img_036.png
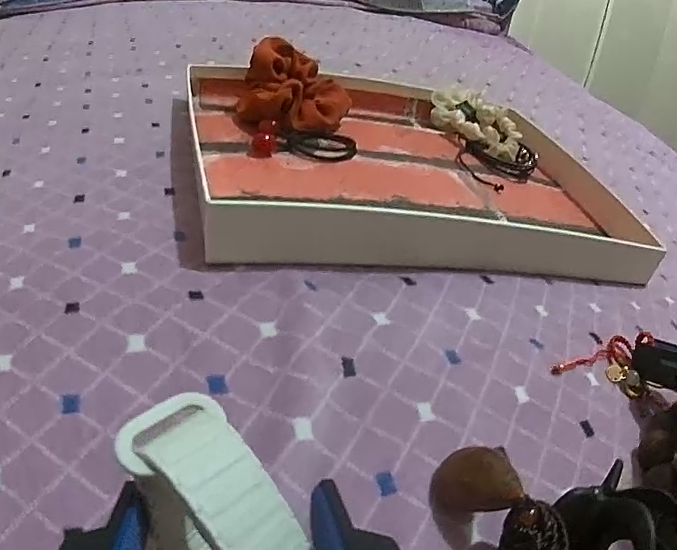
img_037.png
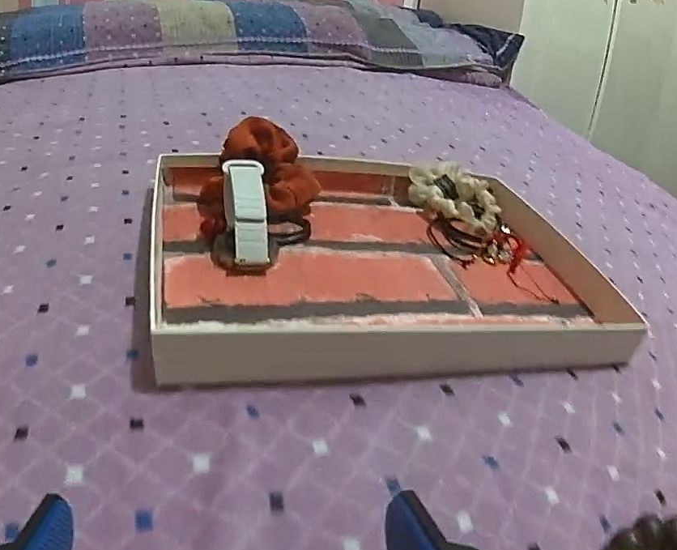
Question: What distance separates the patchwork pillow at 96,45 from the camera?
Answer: Close to 88.0 cm.

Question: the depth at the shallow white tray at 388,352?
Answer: 24.3 cm or so.

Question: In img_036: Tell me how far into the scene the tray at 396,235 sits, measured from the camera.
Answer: That's 24.6 cm.

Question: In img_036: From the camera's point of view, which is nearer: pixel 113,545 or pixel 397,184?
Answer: The nearer one is pixel 113,545.

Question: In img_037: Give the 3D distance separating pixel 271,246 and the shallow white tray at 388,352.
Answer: Straight line: 12.9 cm.

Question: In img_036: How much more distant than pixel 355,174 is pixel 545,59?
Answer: About 106.2 cm.

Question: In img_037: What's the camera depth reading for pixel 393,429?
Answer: Roughly 22.5 cm.

